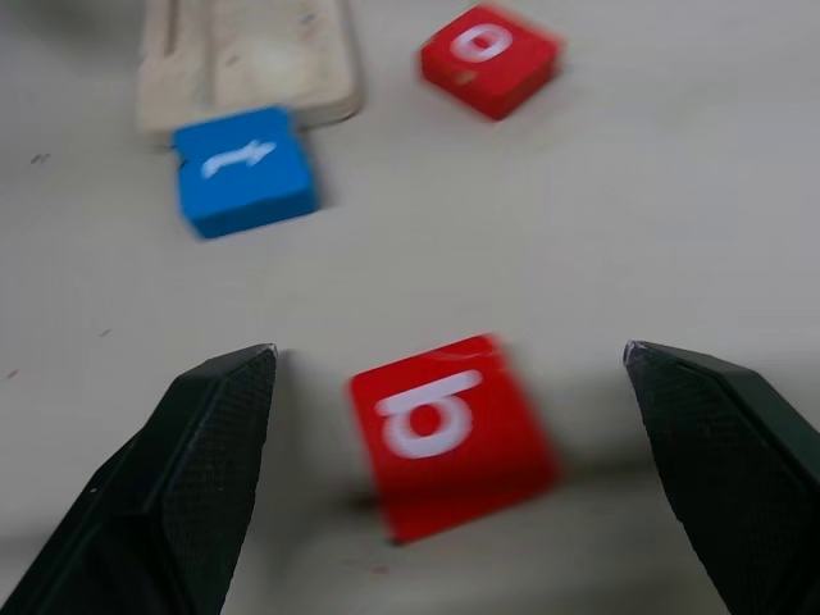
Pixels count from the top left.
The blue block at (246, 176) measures 3.1 centimeters across.
